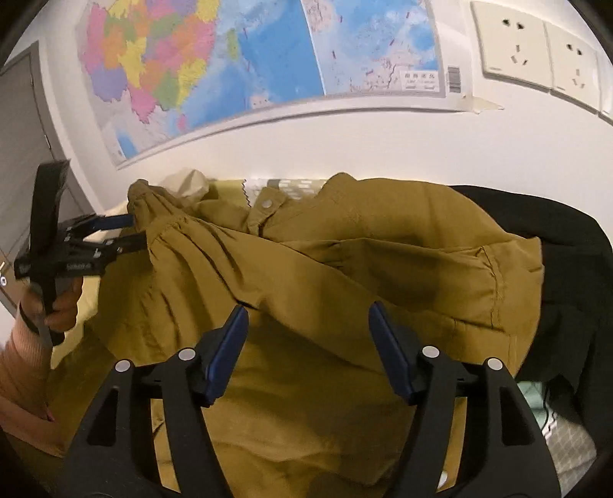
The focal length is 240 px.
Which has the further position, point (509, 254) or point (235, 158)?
point (235, 158)

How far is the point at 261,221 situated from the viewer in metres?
0.26

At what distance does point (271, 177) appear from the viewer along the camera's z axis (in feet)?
1.18

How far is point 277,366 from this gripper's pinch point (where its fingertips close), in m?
0.05

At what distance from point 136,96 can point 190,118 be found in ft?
0.65

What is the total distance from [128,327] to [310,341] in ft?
0.64

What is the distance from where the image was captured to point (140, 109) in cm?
36.2

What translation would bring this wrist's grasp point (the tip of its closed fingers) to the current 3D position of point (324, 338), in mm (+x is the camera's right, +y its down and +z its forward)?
(11, 22, 18)

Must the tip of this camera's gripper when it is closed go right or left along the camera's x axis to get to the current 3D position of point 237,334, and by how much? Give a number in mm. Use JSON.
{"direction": "left", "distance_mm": 30}

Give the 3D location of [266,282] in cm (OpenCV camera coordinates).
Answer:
(-2.9, 2.5, 17.1)

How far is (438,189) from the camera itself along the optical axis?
178mm

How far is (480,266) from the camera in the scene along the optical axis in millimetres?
137

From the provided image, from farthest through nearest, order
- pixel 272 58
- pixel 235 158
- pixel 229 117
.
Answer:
pixel 235 158, pixel 229 117, pixel 272 58

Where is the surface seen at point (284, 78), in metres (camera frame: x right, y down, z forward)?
(-0.027, -0.209, 0.237)

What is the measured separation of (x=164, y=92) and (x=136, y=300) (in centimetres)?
36.8

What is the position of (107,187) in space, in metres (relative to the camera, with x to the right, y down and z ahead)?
(-0.888, -0.271, 0.760)

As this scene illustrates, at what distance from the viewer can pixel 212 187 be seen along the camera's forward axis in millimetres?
404

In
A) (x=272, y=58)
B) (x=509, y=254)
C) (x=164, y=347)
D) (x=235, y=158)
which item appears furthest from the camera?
(x=235, y=158)

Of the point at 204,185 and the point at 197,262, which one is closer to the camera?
the point at 197,262

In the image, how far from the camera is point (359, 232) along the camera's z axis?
0.665 ft

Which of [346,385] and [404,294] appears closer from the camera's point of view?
[346,385]

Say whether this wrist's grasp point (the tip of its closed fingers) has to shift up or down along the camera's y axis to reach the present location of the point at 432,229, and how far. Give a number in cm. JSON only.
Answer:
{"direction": "up", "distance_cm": 5.2}

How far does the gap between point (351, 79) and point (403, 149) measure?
0.328 feet

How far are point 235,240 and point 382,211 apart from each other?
12.8 cm

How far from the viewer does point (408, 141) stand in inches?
9.13

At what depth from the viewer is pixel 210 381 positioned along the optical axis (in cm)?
6.3

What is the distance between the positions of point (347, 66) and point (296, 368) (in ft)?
0.94
